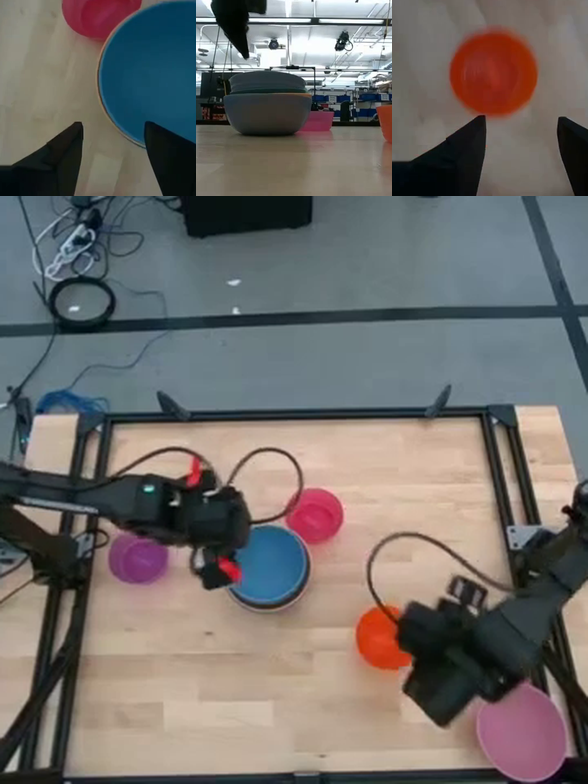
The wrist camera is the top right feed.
**Is the red-orange bowl at pixel (493, 73) less than 10 centimetres from where the fingers end?
1) Yes
2) No**
2

